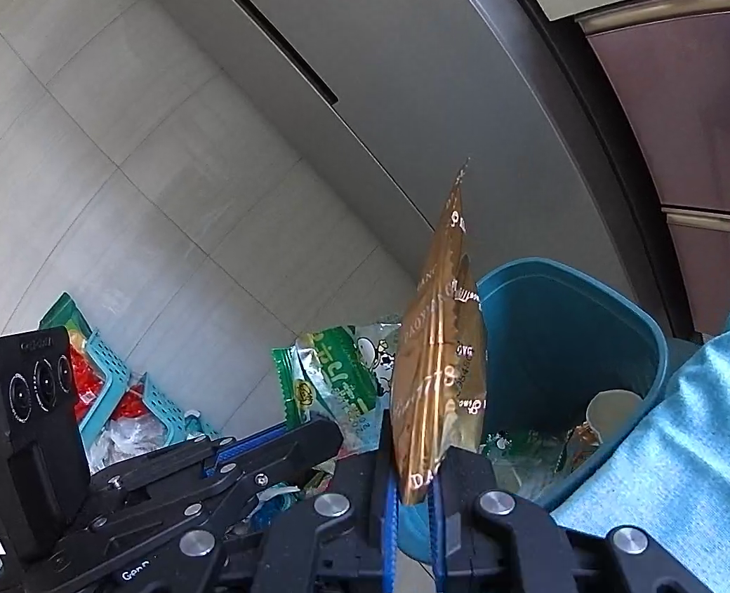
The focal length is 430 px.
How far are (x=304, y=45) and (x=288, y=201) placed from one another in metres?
0.628

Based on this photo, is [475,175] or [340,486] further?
[475,175]

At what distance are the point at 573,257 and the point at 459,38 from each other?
0.417 metres

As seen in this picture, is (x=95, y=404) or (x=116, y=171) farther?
(x=116, y=171)

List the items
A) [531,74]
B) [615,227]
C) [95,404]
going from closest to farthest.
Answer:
[531,74]
[615,227]
[95,404]

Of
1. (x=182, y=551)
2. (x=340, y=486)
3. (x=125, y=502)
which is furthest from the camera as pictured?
(x=125, y=502)

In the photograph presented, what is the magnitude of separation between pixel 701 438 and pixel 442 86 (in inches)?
23.44

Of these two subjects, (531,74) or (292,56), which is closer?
(531,74)

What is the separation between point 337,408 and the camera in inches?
6.89

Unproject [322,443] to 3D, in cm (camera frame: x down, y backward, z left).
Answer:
(6.1, -17.1, 1.8)

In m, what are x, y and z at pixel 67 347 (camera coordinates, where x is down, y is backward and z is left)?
(0.023, -0.177, 0.149)

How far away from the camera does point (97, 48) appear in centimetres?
97.0

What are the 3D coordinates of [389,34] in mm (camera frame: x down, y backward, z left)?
(-387, -553, -28)

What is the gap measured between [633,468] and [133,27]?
149.5 centimetres

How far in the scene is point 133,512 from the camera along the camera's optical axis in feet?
0.420

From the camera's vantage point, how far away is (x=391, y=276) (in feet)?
4.914

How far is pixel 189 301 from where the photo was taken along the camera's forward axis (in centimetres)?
125.7

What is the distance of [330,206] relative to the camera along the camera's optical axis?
1371mm

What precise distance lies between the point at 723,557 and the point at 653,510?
30 mm

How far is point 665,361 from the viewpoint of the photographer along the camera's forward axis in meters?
0.179

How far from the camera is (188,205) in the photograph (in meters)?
1.202

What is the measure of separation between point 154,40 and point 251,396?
1.198 meters

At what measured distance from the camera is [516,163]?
1.976ft
